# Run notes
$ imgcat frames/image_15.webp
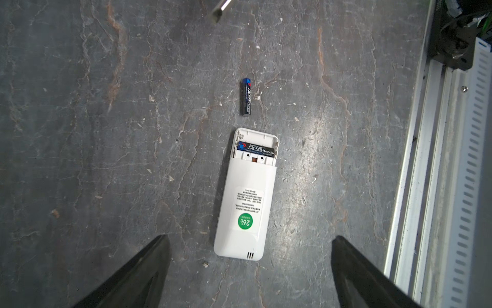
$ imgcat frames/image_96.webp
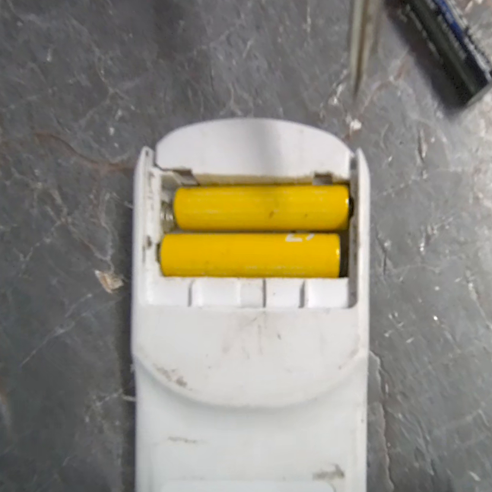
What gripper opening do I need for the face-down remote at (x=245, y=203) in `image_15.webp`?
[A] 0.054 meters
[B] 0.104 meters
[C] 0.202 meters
A
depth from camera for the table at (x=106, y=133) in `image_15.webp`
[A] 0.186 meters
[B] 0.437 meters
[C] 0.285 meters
A
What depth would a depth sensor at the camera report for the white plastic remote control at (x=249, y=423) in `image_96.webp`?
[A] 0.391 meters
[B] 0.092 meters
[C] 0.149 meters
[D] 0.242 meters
B
